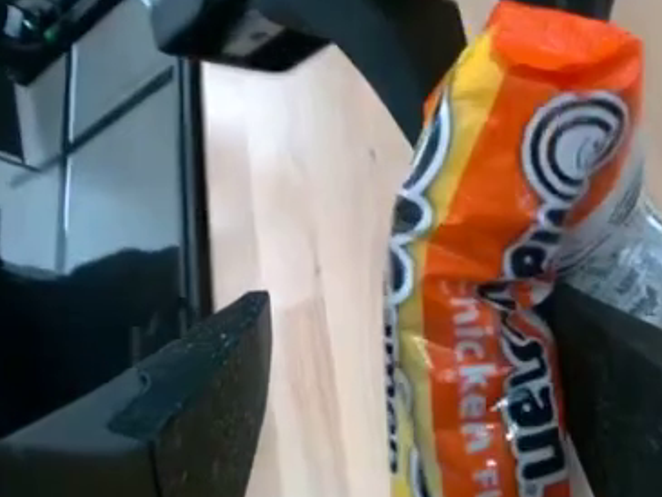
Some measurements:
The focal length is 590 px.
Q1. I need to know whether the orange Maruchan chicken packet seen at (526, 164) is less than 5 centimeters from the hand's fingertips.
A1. yes

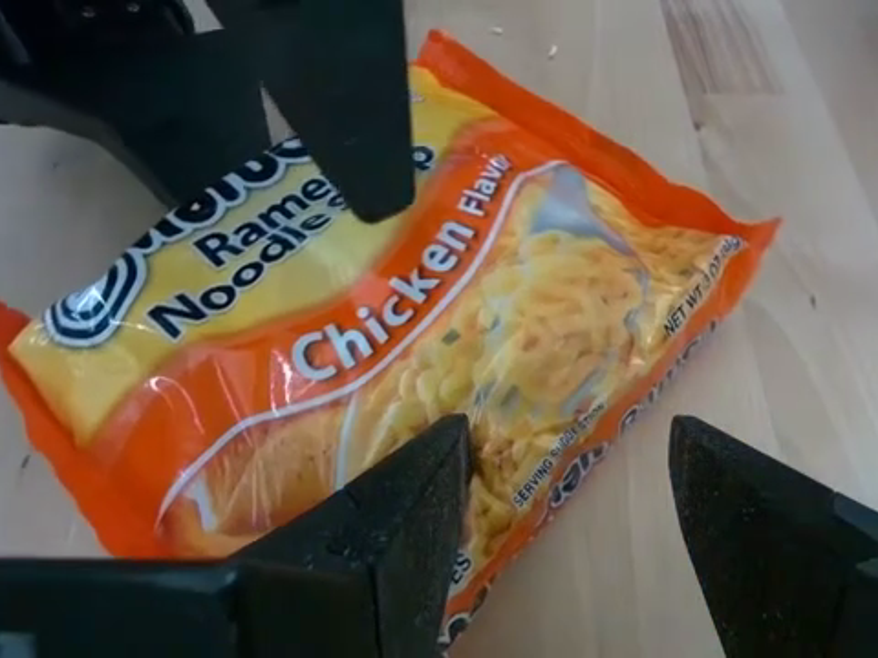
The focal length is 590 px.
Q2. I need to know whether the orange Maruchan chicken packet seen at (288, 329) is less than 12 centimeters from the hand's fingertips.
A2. yes

